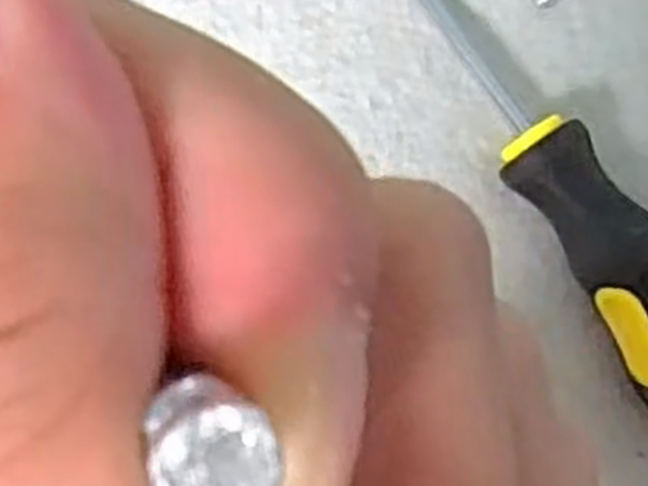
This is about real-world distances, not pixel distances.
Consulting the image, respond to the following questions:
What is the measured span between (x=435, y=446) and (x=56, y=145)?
0.116ft

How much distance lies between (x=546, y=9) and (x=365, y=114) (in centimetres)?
5.8

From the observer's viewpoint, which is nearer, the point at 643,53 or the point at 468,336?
the point at 468,336

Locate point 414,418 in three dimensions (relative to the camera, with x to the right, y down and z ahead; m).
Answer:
(0.006, 0.012, 0.077)

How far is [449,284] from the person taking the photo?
0.258ft

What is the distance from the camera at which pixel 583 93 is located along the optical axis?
30.2 centimetres

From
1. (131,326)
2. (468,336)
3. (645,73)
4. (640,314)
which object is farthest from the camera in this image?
(645,73)

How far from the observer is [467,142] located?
298 mm

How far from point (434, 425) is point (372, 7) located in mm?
233

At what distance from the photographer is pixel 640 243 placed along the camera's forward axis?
10.94 inches

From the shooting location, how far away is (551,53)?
0.303 m

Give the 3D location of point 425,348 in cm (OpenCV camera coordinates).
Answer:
(0.7, 0.7, 7.8)

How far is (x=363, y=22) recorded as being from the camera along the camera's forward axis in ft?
0.974

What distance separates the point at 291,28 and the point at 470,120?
54 mm

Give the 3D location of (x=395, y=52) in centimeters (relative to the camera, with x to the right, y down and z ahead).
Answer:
(1.9, -5.2, 29.7)

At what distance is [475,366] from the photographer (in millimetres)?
80

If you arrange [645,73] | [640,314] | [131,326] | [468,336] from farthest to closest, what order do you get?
[645,73] → [640,314] → [468,336] → [131,326]

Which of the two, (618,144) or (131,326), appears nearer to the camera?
(131,326)

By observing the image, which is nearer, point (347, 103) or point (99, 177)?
point (99, 177)

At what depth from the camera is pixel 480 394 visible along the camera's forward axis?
0.262ft

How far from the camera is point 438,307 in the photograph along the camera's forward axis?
78 millimetres

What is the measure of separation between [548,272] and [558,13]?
7.1 cm

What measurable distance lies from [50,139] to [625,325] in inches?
9.37
